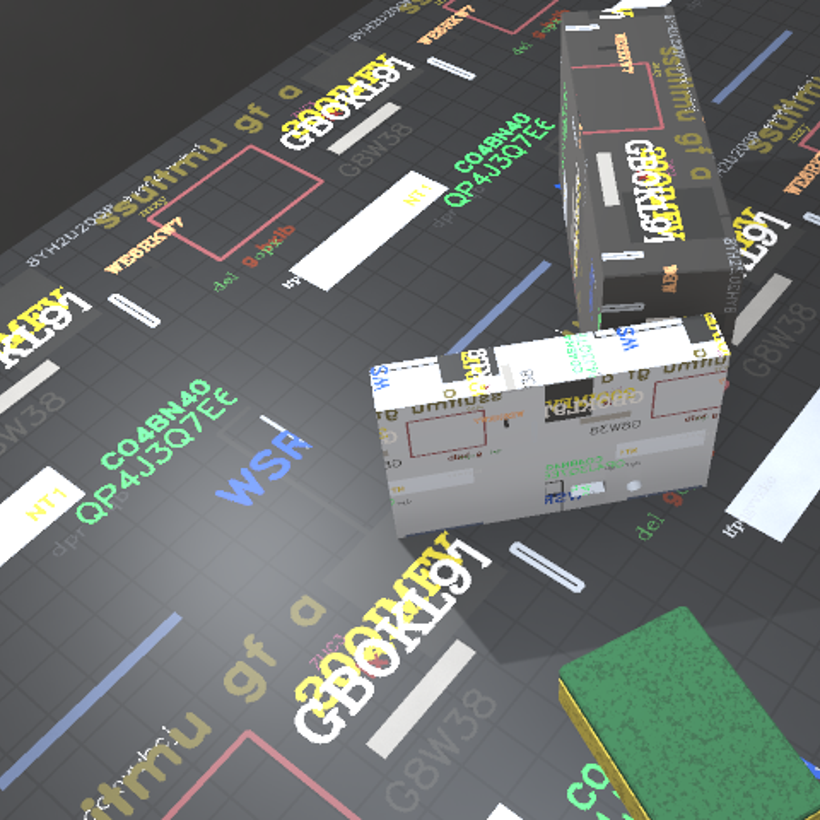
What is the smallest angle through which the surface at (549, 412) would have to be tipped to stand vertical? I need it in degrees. 0
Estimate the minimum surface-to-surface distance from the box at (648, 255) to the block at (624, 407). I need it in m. 0.008
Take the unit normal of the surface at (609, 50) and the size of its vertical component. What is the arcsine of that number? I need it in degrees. 90
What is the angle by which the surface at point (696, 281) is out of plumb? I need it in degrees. 1
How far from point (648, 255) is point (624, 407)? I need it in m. 0.073
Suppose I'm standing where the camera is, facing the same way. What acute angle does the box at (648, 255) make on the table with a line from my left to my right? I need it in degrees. 90
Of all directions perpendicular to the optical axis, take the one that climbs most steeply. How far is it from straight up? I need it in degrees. 50
